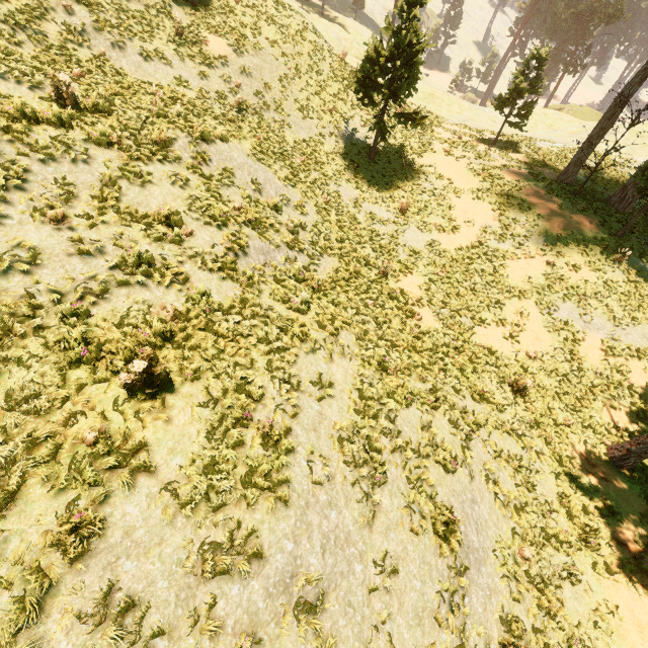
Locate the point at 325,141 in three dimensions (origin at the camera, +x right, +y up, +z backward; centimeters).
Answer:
(10, 1169, -2072)

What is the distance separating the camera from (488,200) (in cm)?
1939

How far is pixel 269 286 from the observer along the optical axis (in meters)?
9.45

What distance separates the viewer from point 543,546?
8.77 meters

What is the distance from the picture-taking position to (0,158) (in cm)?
686

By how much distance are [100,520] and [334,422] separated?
4232 mm

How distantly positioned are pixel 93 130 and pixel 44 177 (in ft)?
7.63

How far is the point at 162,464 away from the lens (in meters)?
4.73

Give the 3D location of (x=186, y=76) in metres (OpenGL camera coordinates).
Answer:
(-6.42, 11.59, -15.17)

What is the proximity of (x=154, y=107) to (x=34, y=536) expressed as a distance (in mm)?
12065

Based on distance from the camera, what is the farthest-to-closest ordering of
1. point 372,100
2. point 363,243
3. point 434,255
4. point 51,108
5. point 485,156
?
point 485,156, point 372,100, point 434,255, point 363,243, point 51,108

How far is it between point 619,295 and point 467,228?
7.86 metres

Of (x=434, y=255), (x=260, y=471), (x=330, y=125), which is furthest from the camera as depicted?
(x=330, y=125)

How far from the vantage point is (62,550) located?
3725 mm

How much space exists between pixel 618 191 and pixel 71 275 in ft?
96.0

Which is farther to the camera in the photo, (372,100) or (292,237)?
(372,100)

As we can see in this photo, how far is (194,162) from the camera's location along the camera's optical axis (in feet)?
34.9

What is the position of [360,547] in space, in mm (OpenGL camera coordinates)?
(671, -4051, -5879)

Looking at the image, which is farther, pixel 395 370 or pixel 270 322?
pixel 395 370

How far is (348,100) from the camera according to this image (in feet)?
75.5

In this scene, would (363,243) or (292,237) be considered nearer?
(292,237)

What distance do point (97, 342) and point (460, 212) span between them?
19.3 meters

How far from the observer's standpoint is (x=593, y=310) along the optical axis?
15414 mm
